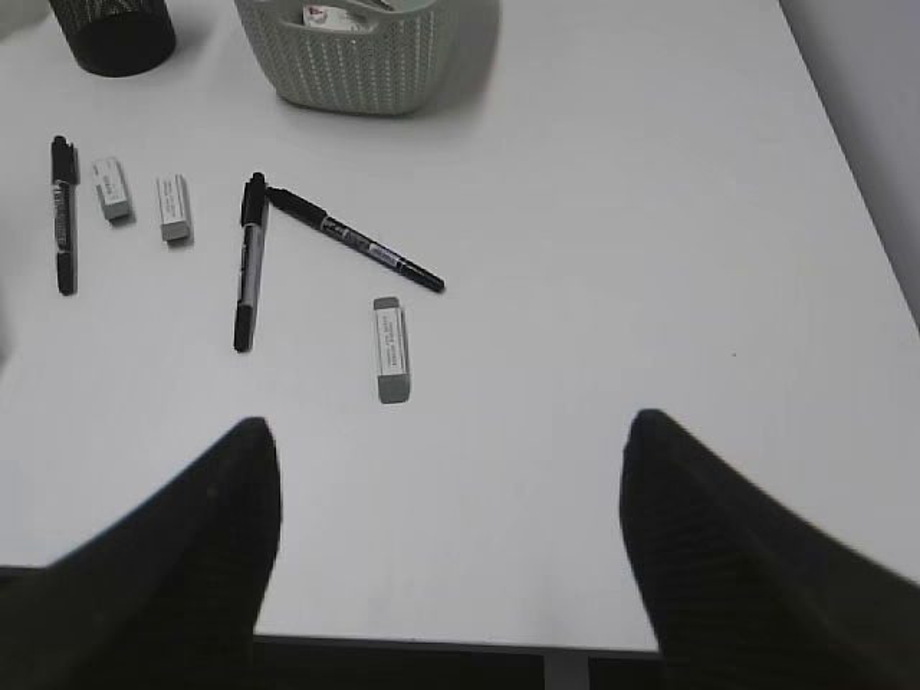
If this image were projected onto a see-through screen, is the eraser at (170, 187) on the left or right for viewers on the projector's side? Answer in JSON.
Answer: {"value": "left"}
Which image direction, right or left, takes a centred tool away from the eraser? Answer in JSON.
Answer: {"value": "right"}
